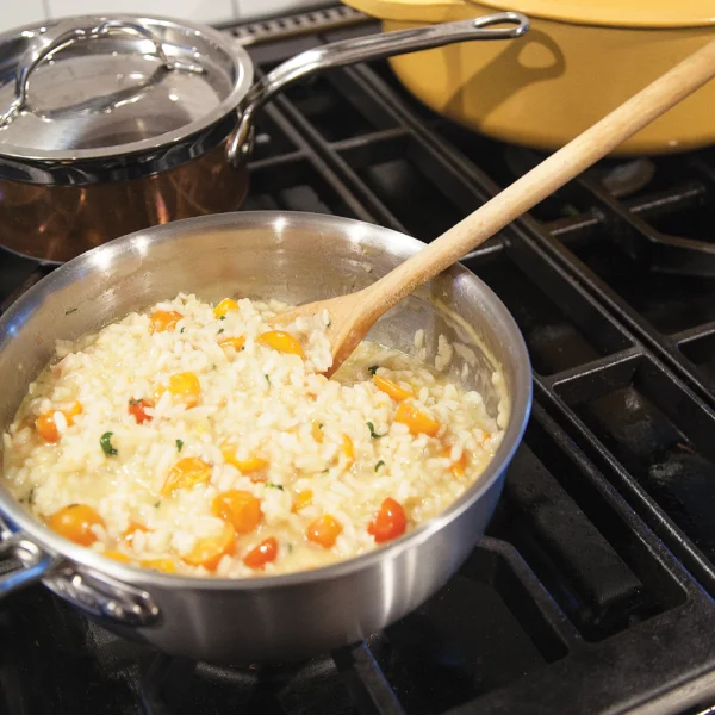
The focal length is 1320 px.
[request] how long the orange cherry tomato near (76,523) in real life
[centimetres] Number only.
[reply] 2.4
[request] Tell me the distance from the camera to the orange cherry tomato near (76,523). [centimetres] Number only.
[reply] 58.5
